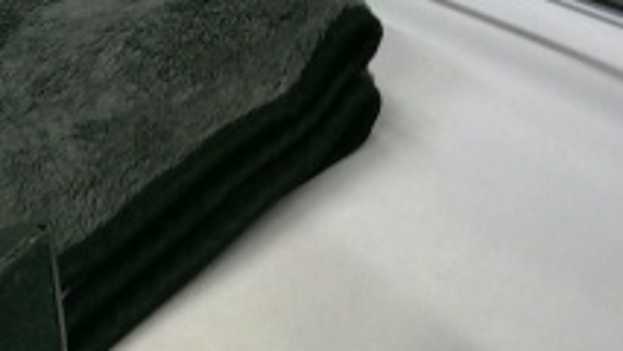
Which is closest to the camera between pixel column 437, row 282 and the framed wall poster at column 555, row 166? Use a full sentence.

This photo doesn't show any framed wall poster.

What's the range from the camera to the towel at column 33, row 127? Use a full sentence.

The towel at column 33, row 127 has a depth from the camera of 0.200 m.

